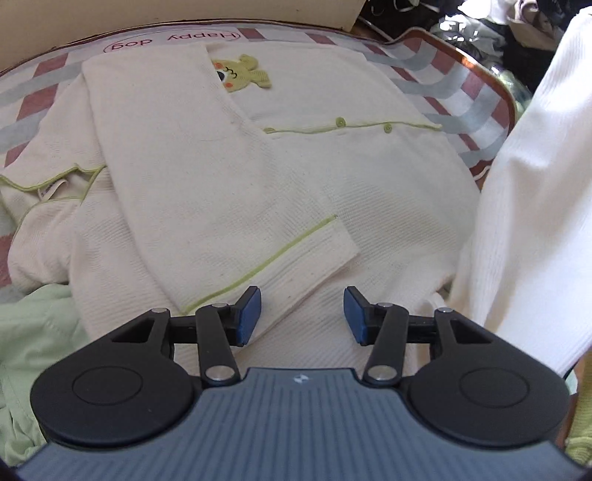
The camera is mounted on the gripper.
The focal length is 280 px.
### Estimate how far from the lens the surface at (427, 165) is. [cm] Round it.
39 cm

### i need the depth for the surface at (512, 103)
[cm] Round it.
48 cm

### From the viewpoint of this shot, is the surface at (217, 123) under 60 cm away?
yes

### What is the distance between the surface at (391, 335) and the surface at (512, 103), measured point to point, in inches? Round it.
29 in

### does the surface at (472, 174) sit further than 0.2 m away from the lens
yes

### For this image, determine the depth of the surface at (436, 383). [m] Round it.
0.05 m

